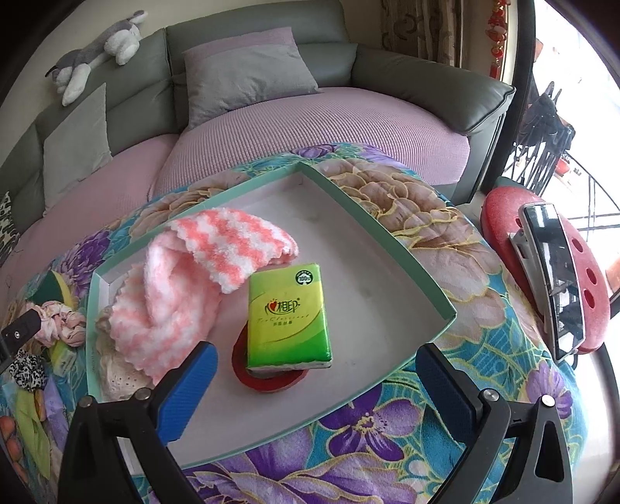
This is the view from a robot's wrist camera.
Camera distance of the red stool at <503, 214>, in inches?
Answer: 9.5
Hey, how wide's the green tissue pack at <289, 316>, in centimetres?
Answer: 4.5
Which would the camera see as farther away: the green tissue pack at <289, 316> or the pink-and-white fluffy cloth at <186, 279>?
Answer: pink-and-white fluffy cloth
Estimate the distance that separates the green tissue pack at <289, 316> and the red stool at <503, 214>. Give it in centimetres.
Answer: 31.2
